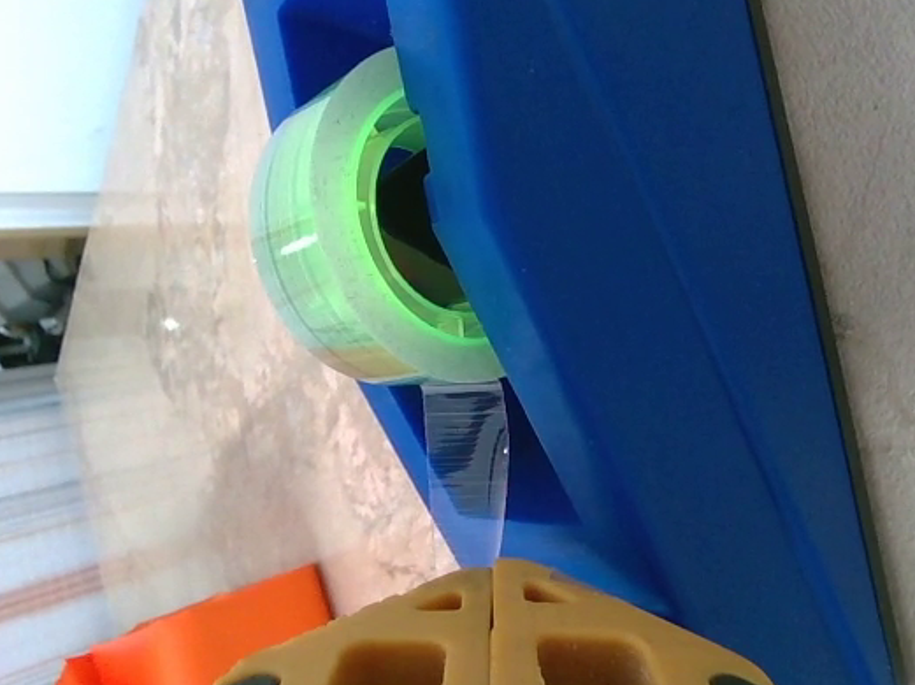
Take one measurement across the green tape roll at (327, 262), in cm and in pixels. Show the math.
True size ≈ 3.7 cm
Opposite edges: (309, 104), (399, 382)
Apparent size = √((399 - 309)² + (382 - 104)²) = 292 px
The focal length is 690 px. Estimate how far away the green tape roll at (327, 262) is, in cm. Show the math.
Distance from the camera = focal length · true size / apparent size = 690 · 3.7 / 292 = 8.7 cm
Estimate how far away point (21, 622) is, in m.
0.759
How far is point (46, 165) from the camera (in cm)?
57.8
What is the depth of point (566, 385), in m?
0.084
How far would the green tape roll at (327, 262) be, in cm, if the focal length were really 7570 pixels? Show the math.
Distance from the camera = focal length · true size / apparent size = 7570 · 3.7 / 292 = 95.9 cm
